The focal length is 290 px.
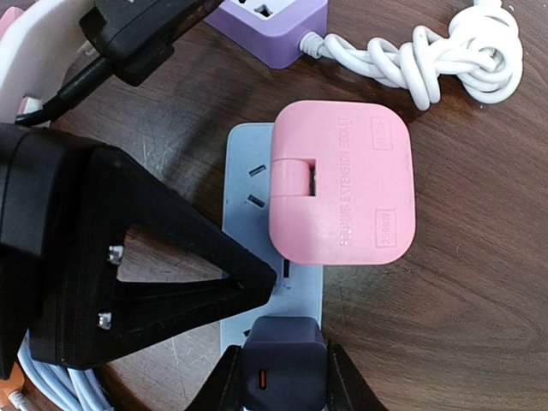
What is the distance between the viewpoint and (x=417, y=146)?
0.492 feet

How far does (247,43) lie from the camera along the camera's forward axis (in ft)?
0.508

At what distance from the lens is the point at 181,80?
16.7 centimetres

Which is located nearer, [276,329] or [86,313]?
[86,313]

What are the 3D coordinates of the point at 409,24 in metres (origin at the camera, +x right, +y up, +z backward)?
(0.092, 0.125, -0.162)

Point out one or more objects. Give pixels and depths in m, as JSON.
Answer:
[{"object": "dark plug", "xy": [278, 355], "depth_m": 0.084}, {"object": "pink extension-socket adaptor", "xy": [342, 193], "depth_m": 0.106}]

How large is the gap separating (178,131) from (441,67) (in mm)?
151

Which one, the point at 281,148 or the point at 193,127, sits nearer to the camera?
the point at 281,148

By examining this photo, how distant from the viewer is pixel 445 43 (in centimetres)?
11.7

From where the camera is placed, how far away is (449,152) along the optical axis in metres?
0.148

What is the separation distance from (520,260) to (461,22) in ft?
0.493

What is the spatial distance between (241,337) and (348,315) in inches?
2.25

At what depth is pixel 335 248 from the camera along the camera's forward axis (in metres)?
0.103

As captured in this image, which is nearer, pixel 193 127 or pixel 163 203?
pixel 163 203

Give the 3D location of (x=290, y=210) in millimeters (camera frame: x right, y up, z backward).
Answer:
(5, -2, -107)

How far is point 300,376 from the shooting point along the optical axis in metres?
0.082

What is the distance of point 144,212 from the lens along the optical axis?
6.9 cm

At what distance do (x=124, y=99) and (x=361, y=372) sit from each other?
0.730 feet
